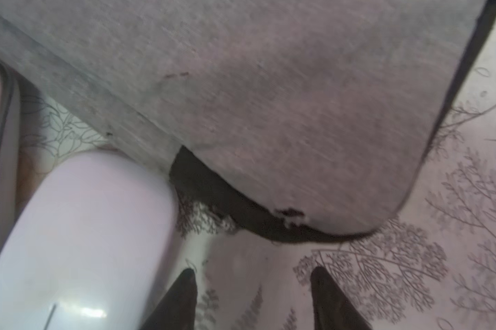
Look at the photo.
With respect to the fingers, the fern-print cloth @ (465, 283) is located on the right.
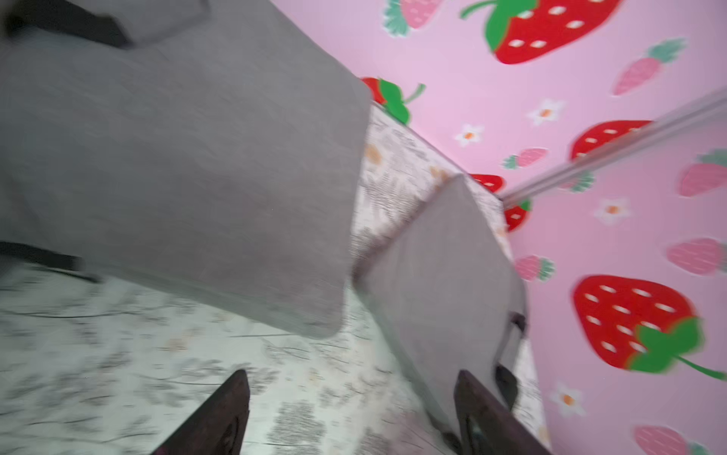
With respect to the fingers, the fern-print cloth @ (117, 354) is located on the left.
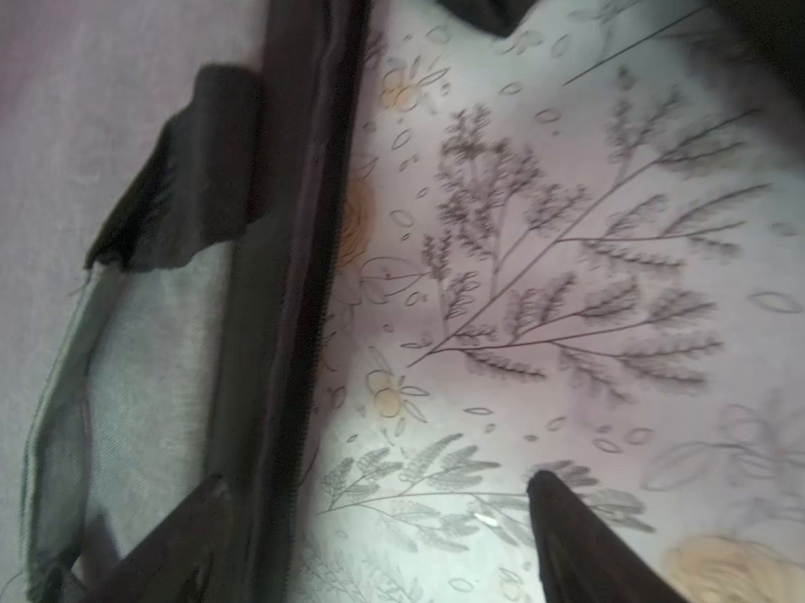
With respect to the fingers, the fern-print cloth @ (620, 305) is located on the right.
